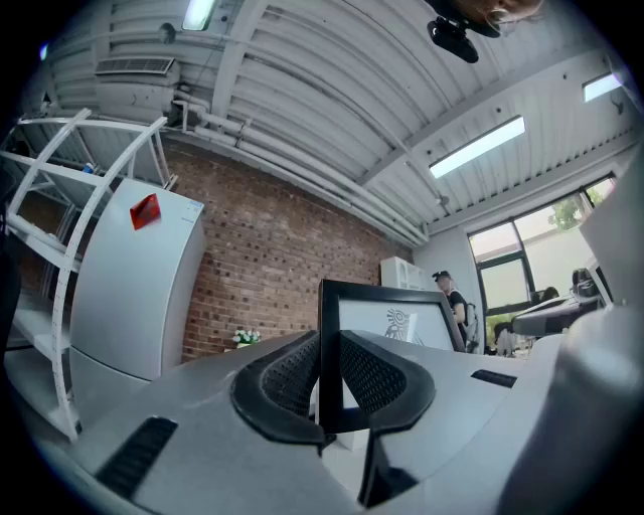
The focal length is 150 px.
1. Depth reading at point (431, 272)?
247 cm.
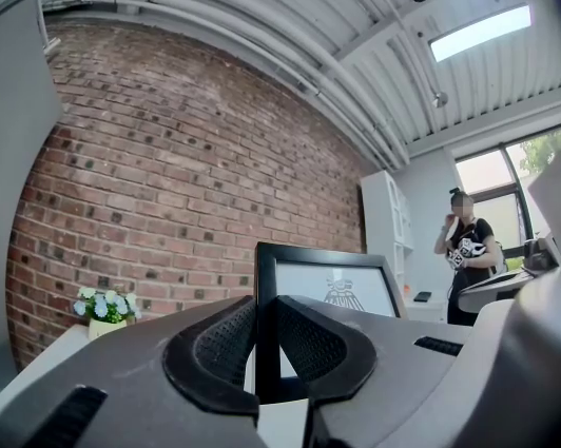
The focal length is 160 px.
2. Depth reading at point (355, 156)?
170 cm.
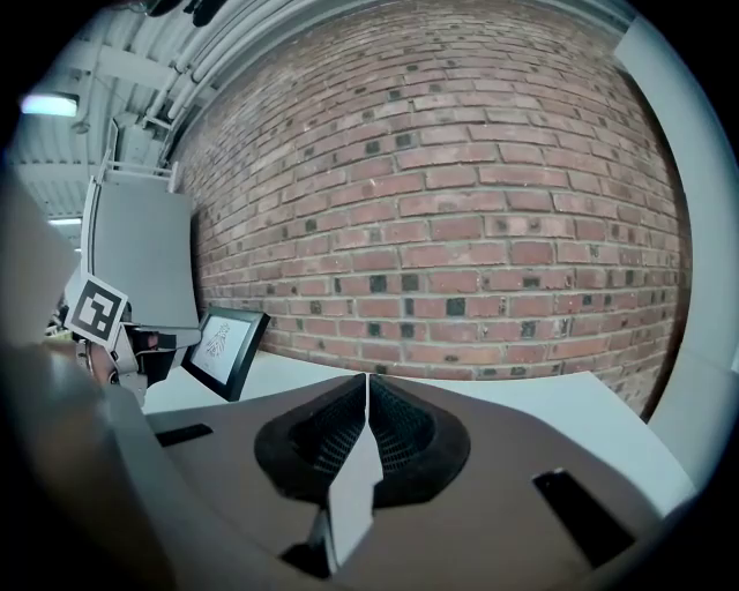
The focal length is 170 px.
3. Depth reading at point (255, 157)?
50 cm.
